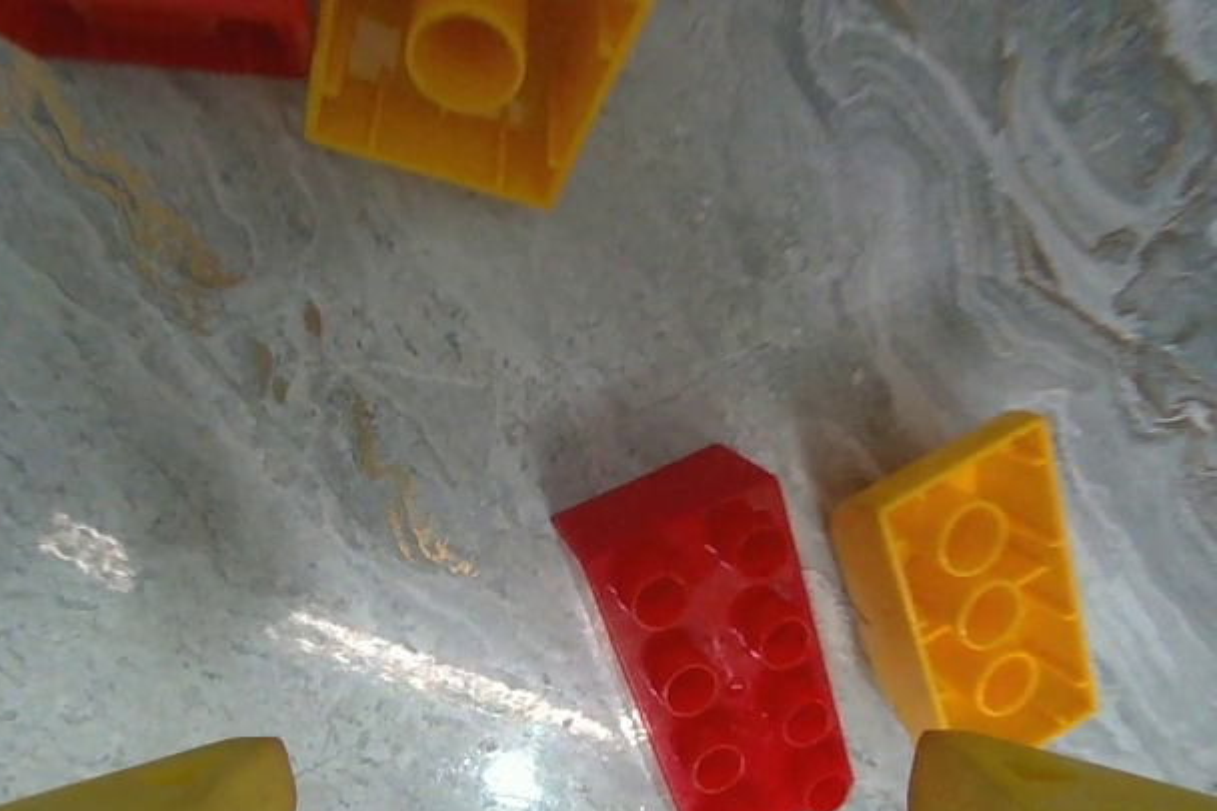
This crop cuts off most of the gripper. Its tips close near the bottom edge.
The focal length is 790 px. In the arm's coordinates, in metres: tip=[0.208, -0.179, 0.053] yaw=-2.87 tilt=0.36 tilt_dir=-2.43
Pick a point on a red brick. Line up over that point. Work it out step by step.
Red brick: pixel (705, 653)
Where the gripper would land: (516, 624)
Gap right in the image ~ 0.024 m
Gap up in the image ~ 0.001 m
Image right, in the arm's axes = (cos(yaw), sin(yaw)) = (cos(-2.87), sin(-2.87)) = (-0.963, -0.268)
Image up, in the arm's axes = (-sin(yaw), cos(yaw)) = (0.268, -0.963)
Move = gap right * image right + gap up * image up = 0.024 * (-0.963, -0.268) + 0.001 * (0.268, -0.963) = (-0.023, -0.007) m
Goal = tip + move = (0.208, -0.179) + (-0.023, -0.007) = (0.185, -0.186) m
Length of the move = sqrt((-0.023)**2 + (-0.007)**2) = 0.024 m
Already lined up (within 0.02 m)? 0.024 >= 0.02, so no
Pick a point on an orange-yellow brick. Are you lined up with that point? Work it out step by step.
Orange-yellow brick: pixel (965, 581)
Where the gripper would land: (516, 624)
Gap right in the image ~ 0.071 m
Gap up in the image ~ 0.006 m
Image right, in the arm's axes = (cos(yaw), sin(yaw)) = (cos(-2.87), sin(-2.87)) = (-0.963, -0.268)
Image up, in the arm's axes = (-sin(yaw), cos(yaw)) = (0.268, -0.963)
Move = gap right * image right + gap up * image up = 0.071 * (-0.963, -0.268) + 0.006 * (0.268, -0.963) = (-0.067, -0.025) m
Goal = tip + move = (0.208, -0.179) + (-0.067, -0.025) = (0.141, -0.204) m
Length of the move = sqrt((-0.067)**2 + (-0.025)**2) = 0.072 m
Lined up (within 0.02 m)? 0.072 >= 0.02, so no
